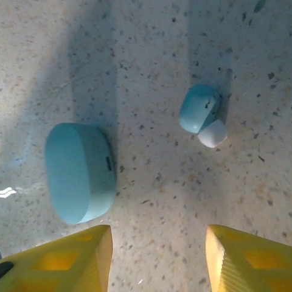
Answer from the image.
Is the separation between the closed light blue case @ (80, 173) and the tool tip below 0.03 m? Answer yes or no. No.
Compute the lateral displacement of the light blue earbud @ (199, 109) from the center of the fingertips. Right 0.017 m.
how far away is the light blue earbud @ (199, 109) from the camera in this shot About 0.098 m.
